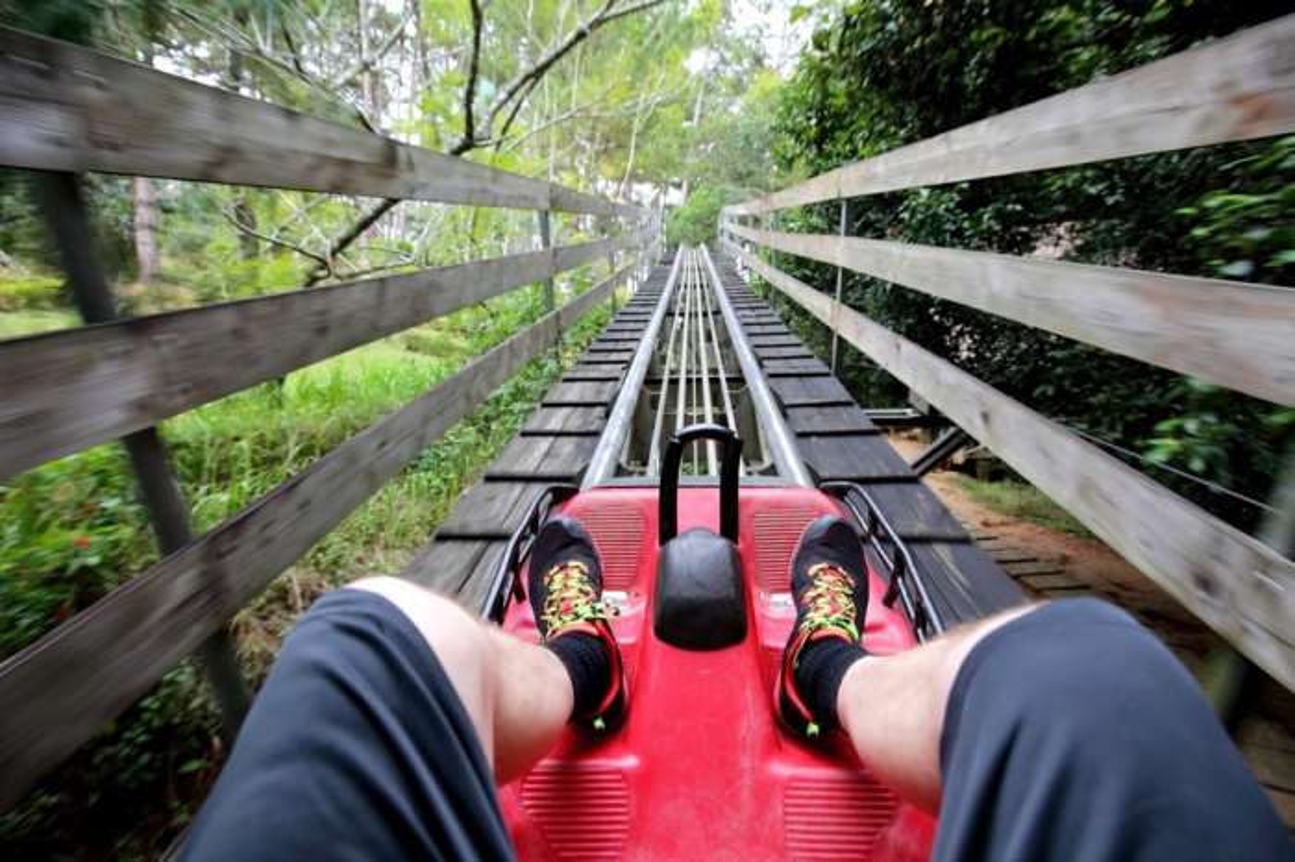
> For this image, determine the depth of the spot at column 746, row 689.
92.4 cm
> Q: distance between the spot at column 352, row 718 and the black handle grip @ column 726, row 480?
65.1 cm
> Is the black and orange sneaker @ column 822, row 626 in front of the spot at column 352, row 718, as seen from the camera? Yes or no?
no
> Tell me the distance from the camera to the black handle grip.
107.3 cm
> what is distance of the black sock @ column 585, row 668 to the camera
87.9 cm
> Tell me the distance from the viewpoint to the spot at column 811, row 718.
84.1 cm
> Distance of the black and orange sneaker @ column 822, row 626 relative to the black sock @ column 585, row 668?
30.7 cm
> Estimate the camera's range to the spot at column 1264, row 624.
69.2 cm
